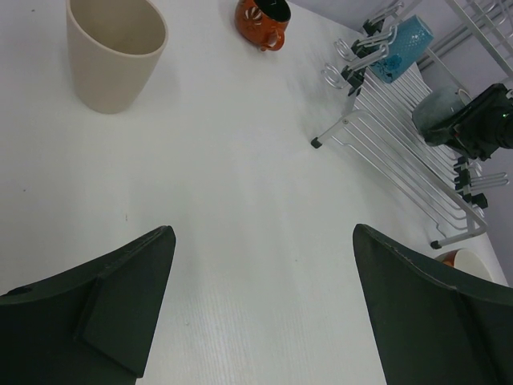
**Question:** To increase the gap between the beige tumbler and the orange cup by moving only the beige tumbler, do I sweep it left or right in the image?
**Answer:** left

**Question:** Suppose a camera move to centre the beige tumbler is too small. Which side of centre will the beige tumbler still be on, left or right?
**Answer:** left

